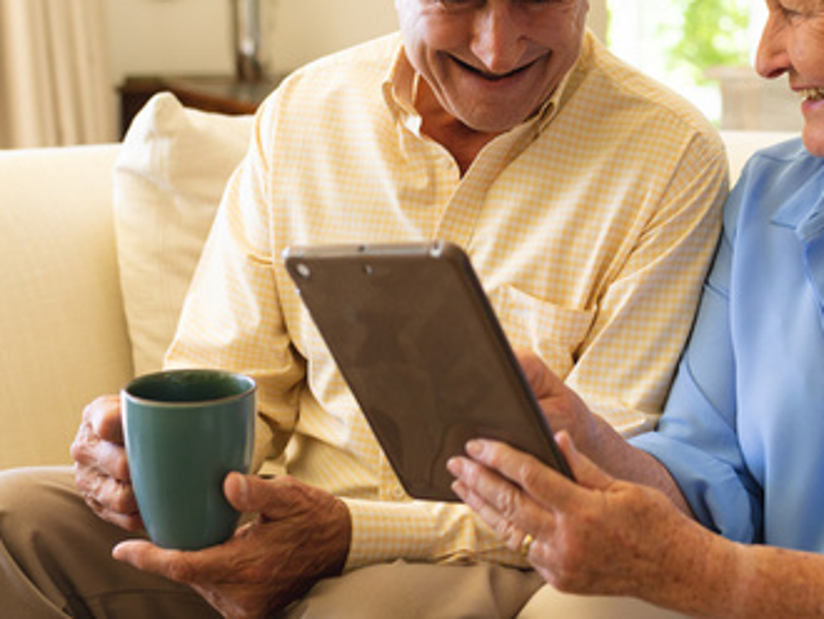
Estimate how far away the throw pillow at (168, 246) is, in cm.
176.9
